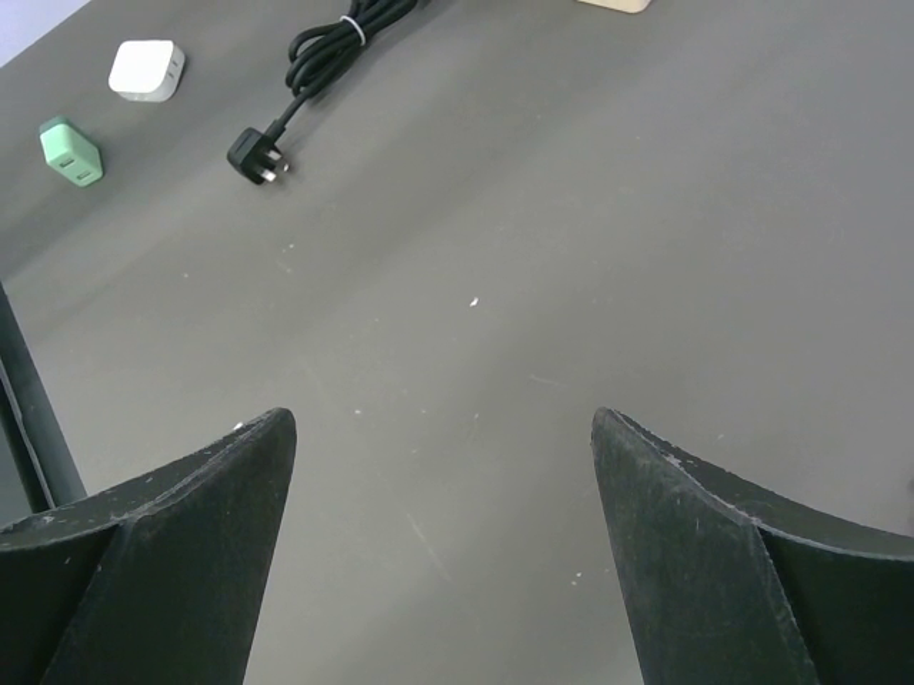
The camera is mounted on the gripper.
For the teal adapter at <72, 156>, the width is 4cm.
